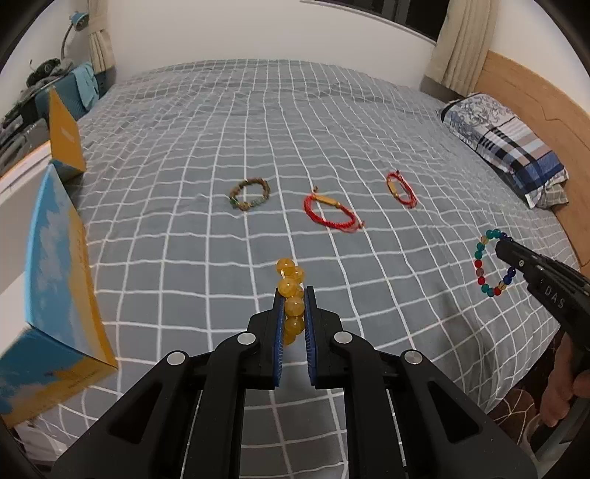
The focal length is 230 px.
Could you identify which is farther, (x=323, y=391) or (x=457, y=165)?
(x=457, y=165)

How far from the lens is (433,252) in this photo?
282 mm

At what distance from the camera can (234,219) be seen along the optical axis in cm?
27.0

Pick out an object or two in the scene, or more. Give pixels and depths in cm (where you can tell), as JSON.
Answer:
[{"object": "bed", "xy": [229, 122], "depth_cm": 47.9}, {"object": "yellow box", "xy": [65, 136]}, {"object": "amber bead bracelet", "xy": [291, 284]}, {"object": "smaller red cord bracelet", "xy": [400, 190]}]

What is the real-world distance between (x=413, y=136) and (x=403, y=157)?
0.21 m

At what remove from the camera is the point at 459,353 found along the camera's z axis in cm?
18.2

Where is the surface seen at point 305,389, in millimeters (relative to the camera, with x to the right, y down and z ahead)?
(10, 125, 163)

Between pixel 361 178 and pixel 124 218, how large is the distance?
0.37 meters

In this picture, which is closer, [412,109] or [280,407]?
[280,407]

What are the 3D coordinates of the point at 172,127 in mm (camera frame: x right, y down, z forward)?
(-297, -280, 446)

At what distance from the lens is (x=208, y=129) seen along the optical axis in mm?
440

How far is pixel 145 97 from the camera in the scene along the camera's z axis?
0.60 metres

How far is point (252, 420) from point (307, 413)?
4.6cm

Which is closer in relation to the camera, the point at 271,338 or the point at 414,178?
the point at 271,338

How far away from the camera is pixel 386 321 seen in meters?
0.21

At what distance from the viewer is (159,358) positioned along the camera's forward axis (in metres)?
0.15

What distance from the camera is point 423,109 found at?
804mm

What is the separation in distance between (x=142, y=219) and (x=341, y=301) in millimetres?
262
